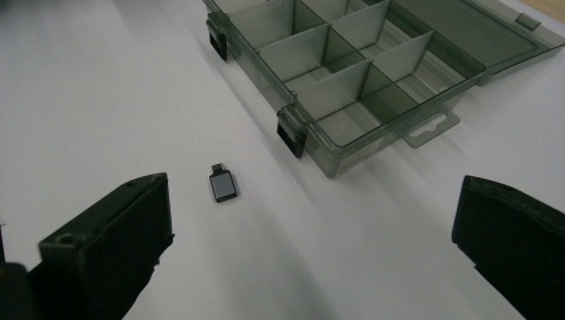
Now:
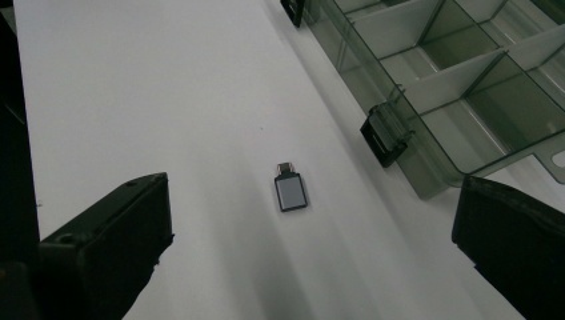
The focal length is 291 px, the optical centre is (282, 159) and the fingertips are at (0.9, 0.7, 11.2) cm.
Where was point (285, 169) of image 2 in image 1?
[218, 168]
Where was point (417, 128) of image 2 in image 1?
[308, 120]
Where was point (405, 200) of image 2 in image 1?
[317, 181]
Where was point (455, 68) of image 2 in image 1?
[337, 74]
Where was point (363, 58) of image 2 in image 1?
[267, 76]
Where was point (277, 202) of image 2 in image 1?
[212, 194]
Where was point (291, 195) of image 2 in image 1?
[223, 188]
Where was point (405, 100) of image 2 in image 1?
[297, 101]
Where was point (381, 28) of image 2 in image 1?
[285, 53]
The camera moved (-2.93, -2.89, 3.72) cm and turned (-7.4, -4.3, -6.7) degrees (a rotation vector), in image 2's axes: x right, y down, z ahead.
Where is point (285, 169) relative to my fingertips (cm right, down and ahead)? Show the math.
Match in image 1: (218, 168)
Lens distortion: small
With the camera's turn undone = (218, 168) rotated by (7.4, 4.3, 6.7) degrees = (242, 124)
Parallax in y = 124 − 169 = -45 px
Pixels from centre = 124 − 159 = -35 px
Depth = (focal length × move down − pixels from centre × move ahead) ÷ parallax = (291 × (-2.89) − (-35) × 3.72) ÷ (-45) = (-840.99 − (-130.2)) ÷ (-45) = -710.79 ÷ (-45) = 15.8 cm
Right of the camera = (x − centre x) × depth ÷ focal length = (285 − 282) × 15.8 ÷ 291 = 0.2 cm
Down from the camera = (y − centre y) × depth ÷ focal length = (169 − 159) × 15.8 ÷ 291 = 0.5 cm
Offset = (right, down, depth) − fingertips = (0.2, 0.5, 15.8) − (0.9, 0.7, 11.2) = (-0.7, -0.2, 4.6) cm
Is that point where the fingertips would close? no
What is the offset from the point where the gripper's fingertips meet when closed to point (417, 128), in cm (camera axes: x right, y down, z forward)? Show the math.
Match in image 1: (308, 120)
Lens distortion: small
With the camera's turn undone = (308, 120) rotated by (7.4, 4.3, 6.7) degrees = (338, 85)
Parallax in x = 338 − 417 = -79 px
Pixels from centre = 338 − 282 = 56 px
Depth = (focal length × move right − pixels from centre × move ahead) ÷ parallax = (291 × (-2.93) − 56 × 3.72) ÷ (-79) = (-852.63 − 208.32) ÷ (-79) = -1060.95 ÷ (-79) = 13.4 cm
Right of the camera = (x − centre x) × depth ÷ focal length = (417 − 282) × 13.4 ÷ 291 = 6.2 cm
Down from the camera = (y − centre y) × depth ÷ focal length = (128 − 159) × 13.4 ÷ 291 = -1.4 cm
Offset = (right, down, depth) − fingertips = (6.2, -1.4, 13.4) − (0.9, 0.7, 11.2) = (5.3, -2.1, 2.2) cm
Is that point where the fingertips would close? no
